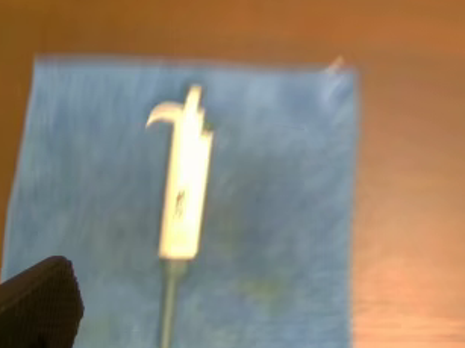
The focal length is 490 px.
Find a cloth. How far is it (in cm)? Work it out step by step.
Location: (262, 326)
Edges: (8, 215), (350, 223)
Size in the image = sqrt((350 - 8)**2 + (223 - 215)**2) = 342 px
Real size ~ 27.2 cm
Depth = focal length * real size / size in the image = 490 * 27.2 / 342 = 39.0 cm
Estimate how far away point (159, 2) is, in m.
0.421
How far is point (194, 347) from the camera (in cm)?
38.2
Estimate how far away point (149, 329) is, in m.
0.381
